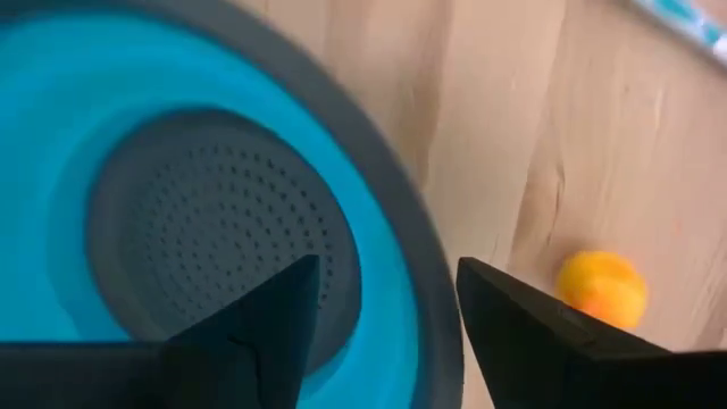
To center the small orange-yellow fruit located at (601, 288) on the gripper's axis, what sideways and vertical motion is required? Move 3.1 in to the right and 0.8 in down.
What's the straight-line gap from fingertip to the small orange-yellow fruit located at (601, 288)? It measures 3.4 in.
